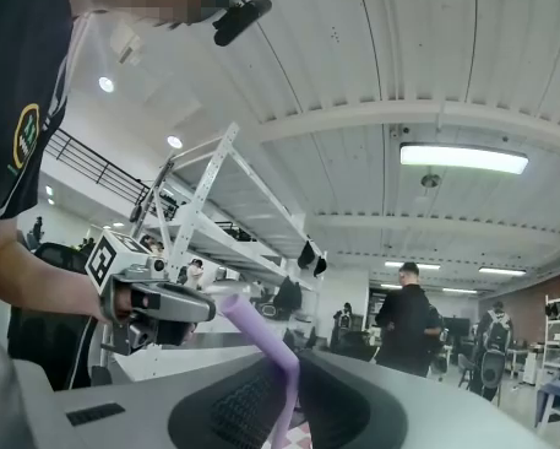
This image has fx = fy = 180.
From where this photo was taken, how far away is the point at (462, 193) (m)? Approx. 1.81 metres.
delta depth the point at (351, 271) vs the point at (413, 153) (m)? Approx. 3.80 metres.
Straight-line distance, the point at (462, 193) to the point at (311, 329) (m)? Approx. 2.72 metres.
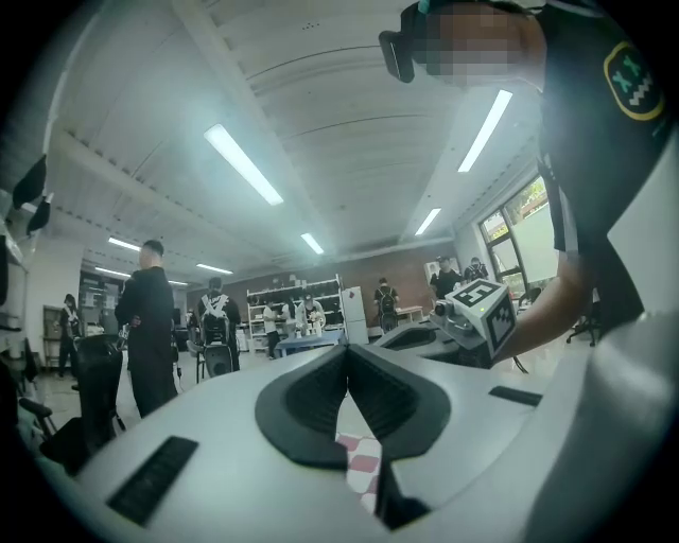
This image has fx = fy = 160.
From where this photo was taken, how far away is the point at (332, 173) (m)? Approx. 2.09 metres.
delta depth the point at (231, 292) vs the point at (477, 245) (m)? Approx. 1.08 metres.
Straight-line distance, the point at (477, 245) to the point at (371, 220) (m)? Approx. 3.16 metres.
